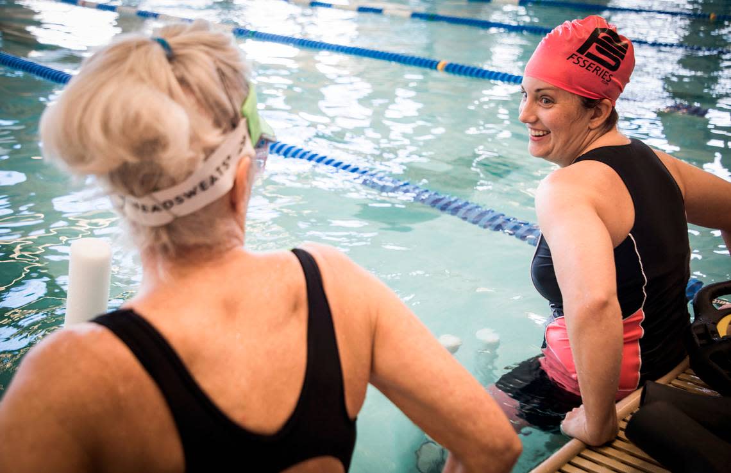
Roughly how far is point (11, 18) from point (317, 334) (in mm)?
11340

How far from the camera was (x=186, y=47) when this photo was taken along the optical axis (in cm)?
114

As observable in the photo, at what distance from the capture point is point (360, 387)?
134 centimetres

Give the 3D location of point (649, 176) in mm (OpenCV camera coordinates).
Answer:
(942, -200, 2199)

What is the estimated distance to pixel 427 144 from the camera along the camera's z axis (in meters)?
6.14

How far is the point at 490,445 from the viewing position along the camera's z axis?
1.38 meters

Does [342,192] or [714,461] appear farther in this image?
[342,192]

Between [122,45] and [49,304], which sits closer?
[122,45]

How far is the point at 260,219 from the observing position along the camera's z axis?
181 inches

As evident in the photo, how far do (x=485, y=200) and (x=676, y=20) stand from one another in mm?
11522

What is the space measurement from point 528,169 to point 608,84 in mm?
3332

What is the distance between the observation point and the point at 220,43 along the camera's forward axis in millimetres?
1191

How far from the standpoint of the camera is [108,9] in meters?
12.3

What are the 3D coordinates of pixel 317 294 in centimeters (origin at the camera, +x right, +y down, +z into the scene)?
(-9, 11, 127)

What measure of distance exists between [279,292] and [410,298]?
2.74m

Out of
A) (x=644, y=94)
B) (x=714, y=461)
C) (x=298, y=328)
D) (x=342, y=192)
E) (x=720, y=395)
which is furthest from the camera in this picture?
(x=644, y=94)

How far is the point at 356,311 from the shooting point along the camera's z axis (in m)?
1.31

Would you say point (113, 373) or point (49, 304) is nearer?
point (113, 373)

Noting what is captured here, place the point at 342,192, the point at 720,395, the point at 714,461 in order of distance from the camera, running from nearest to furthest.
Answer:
1. the point at 714,461
2. the point at 720,395
3. the point at 342,192

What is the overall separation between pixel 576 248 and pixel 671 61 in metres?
9.56

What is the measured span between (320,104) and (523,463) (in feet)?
16.8

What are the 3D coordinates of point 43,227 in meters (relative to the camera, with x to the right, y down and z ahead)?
(-2.04, -0.06, 4.18)

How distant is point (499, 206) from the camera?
198 inches
